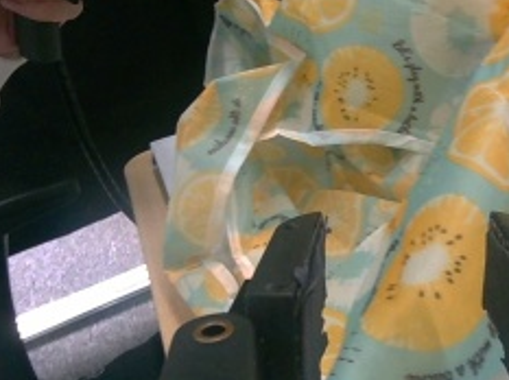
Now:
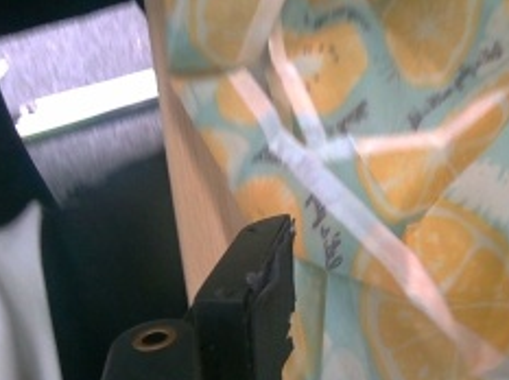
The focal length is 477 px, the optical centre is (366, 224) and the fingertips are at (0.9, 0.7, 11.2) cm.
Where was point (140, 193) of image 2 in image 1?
[134, 376]
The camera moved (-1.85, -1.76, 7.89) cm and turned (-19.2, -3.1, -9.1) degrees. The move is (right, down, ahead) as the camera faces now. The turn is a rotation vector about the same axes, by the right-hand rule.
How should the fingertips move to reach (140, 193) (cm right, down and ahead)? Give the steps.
Match in image 1: (134, 376)
Lens distortion: small
Without the rotation = (134, 376) rotated by (19.2, 3.1, 9.1) degrees = (165, 176)
Shift in x = 165 - 140 = 25 px
Pixels from centre = 165 - 366 = -201 px
Depth = (focal length * move right - pixels from centre * move ahead) / shift = (477 * (-1.85) - (-201) * 7.89) / 25 = (-882.45 - (-1585.89)) / 25 = 703.44 / 25 = 28.1 cm
Right of the camera = (x - centre x) * depth / focal length = (140 - 366) * 28.1 / 477 = -13.3 cm
Down from the camera = (y - centre y) * depth / focal length = (193 - 224) * 28.1 / 477 = -1.8 cm
From the fingertips = (right, down, depth) - fingertips = (-13.3, -1.8, 28.1) - (0.9, 0.7, 11.2) = (-14.2, -2.5, 16.9) cm
Between the fingers? no
